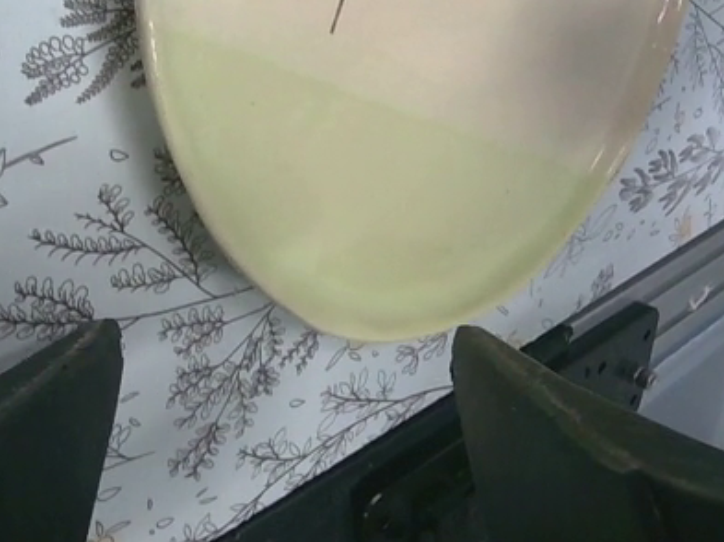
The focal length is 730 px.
- Depth to pixel x=618, y=513, please.
A: 0.05 m
B: 0.03 m
C: 0.08 m
D: 0.01 m
- C
- Camera distance of pixel x=137, y=424?
A: 0.18 m
B: 0.04 m
C: 0.02 m
D: 0.08 m
- A
- What is the true 3D distance from pixel x=531, y=107 to pixel x=2, y=170?
A: 0.12 m
B: 0.08 m
C: 0.17 m
- C
- Camera distance of pixel x=544, y=166?
A: 0.25 m
B: 0.07 m
C: 0.14 m
- A
- In terms of distance to the camera, which is greater: pixel x=2, y=170 or pixel x=531, y=107?
A: pixel x=531, y=107
B: pixel x=2, y=170
- A
- Does the gap between the lens and pixel x=443, y=98 exceed 0.11 m?
A: No
B: Yes
- B
